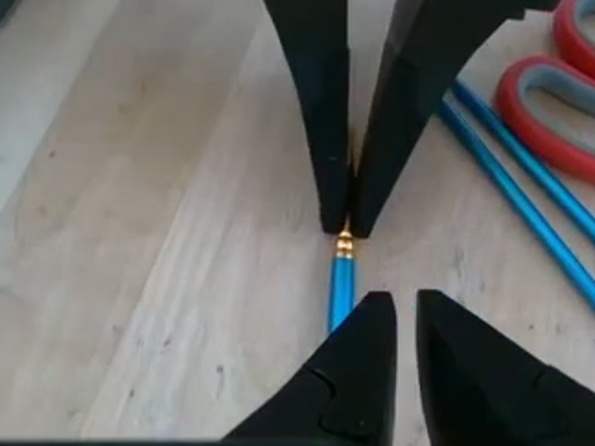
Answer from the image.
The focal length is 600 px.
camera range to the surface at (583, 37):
18.4 cm
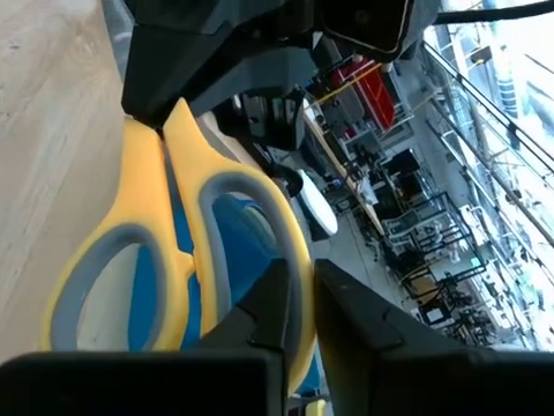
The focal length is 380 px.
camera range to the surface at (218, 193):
11.6 cm
